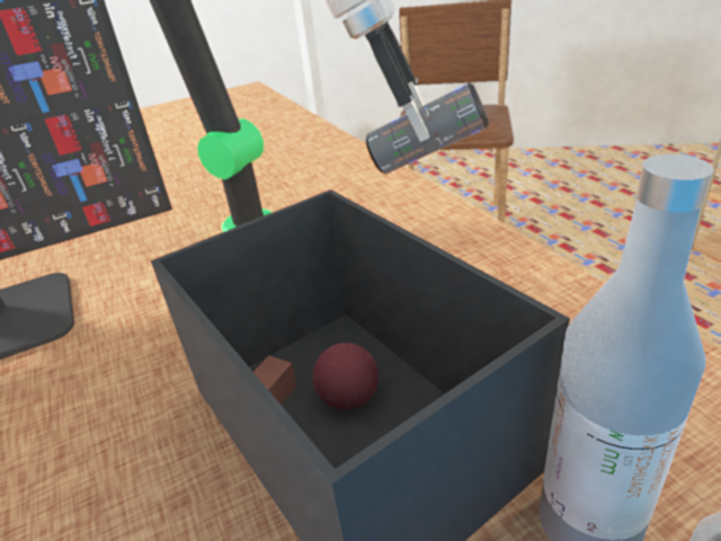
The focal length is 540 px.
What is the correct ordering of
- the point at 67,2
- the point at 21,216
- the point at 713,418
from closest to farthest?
the point at 713,418 → the point at 67,2 → the point at 21,216

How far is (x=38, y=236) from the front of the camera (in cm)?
69.3

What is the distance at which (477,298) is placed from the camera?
0.438 meters

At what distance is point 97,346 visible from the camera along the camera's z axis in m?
0.668

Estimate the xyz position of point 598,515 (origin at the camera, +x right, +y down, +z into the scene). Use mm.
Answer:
(160, 165, 362)

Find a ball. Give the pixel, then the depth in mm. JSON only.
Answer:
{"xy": [345, 377], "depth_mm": 503}

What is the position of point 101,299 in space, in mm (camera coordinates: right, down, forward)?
(-362, 40, 754)

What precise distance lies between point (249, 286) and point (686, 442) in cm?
43.5

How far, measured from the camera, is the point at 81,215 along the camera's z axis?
706 millimetres

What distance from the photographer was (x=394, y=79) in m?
0.544

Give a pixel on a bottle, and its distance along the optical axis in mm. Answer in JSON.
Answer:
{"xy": [629, 370], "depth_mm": 294}

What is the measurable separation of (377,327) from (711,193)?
1790 millimetres

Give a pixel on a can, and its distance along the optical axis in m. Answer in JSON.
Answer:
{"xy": [439, 124], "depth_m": 0.585}

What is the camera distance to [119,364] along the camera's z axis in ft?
2.086

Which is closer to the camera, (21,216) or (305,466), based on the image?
(305,466)

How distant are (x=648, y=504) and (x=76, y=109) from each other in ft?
2.294

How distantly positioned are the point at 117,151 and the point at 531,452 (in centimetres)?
59.7

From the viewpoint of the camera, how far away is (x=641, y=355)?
0.290 meters

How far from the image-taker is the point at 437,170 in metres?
2.831

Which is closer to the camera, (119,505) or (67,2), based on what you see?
(119,505)
